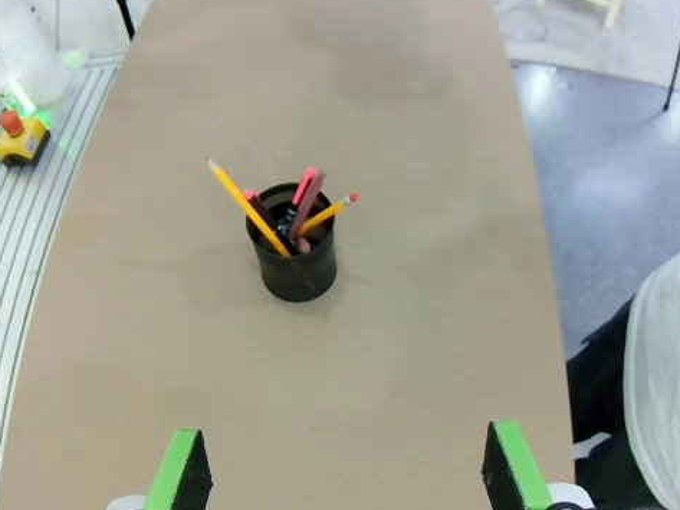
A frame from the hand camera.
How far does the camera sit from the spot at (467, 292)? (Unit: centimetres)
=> about 55.0 cm
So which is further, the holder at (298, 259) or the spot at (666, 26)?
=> the spot at (666, 26)
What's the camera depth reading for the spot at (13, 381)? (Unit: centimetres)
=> about 63.4 cm
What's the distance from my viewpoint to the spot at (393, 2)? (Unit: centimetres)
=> about 81.5 cm
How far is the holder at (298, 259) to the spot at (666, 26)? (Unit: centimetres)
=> about 307.3 cm
